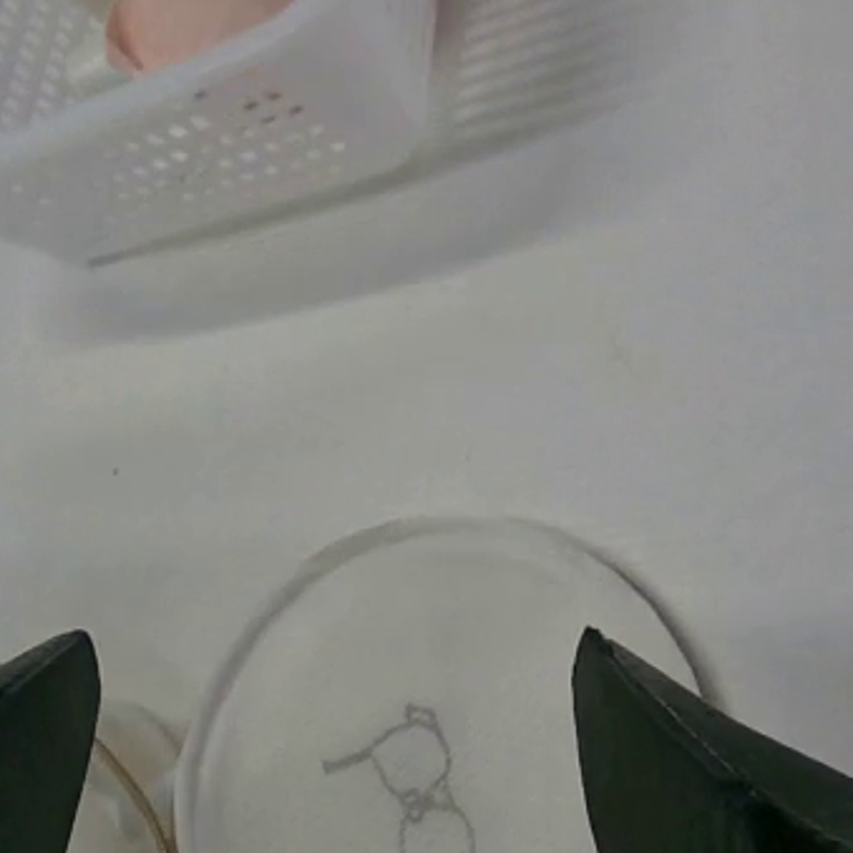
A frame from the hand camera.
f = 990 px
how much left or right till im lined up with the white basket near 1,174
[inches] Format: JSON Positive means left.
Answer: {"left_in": 5.1}
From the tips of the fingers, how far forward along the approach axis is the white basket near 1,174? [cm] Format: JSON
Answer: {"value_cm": 24.8}
